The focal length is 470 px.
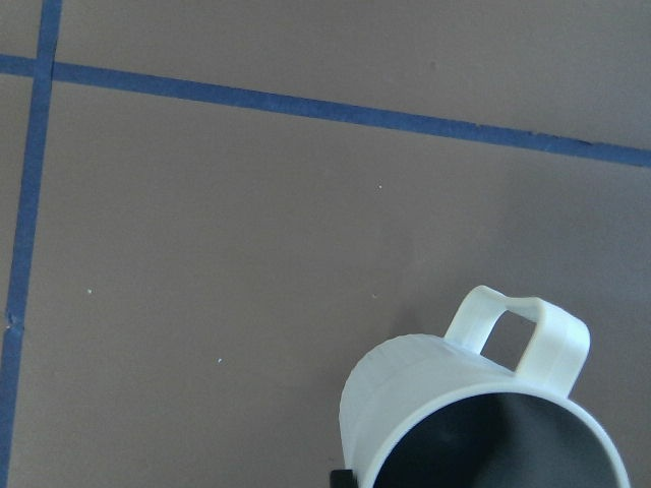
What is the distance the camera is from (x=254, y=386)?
0.260m

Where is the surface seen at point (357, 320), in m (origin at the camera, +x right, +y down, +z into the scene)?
(0.017, 0.041, 0.263)

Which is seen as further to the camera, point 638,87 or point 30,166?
point 638,87

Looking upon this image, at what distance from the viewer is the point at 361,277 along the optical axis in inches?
10.31

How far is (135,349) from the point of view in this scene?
0.838 feet

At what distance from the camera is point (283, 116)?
25.6 cm

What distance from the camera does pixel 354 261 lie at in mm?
261

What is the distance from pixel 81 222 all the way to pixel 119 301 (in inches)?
1.83

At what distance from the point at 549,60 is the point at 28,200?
0.963 feet

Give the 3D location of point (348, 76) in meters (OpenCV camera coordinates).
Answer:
(0.012, -0.093, 0.258)

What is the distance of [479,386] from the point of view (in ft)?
0.560

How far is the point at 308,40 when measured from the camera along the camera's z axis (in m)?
0.255

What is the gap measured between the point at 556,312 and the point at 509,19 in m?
0.165

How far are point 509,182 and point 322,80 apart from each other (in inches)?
4.64

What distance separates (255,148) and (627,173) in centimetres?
21.1

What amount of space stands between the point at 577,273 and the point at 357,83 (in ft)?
0.539

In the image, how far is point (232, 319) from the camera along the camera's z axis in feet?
0.847

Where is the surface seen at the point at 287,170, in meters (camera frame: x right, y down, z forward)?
(-0.021, -0.042, 0.257)

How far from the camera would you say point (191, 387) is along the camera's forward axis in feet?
0.846
